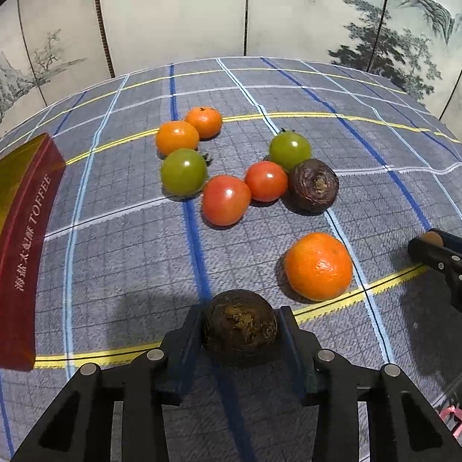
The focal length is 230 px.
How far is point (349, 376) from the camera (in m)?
0.062
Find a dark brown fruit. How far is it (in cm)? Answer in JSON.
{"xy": [240, 322], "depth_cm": 10.1}
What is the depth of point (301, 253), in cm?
11.7
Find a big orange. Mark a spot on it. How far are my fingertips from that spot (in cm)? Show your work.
Where the fingertips would meet: pixel (238, 310), depth ≈ 13.1 cm
Big orange: pixel (318, 266), depth ≈ 11.1 cm
Forward = object depth - fingertip depth = 11.1 - 13.1 = -2.0 cm
Right of the fingertips ≈ 4.1 cm
Down from the fingertips ≈ -2.7 cm
Total distance = √(forward² + right² + down²) = √((-2.0)² + 4.1² + (-2.7)²) = 5.3 cm
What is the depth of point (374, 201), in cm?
17.6
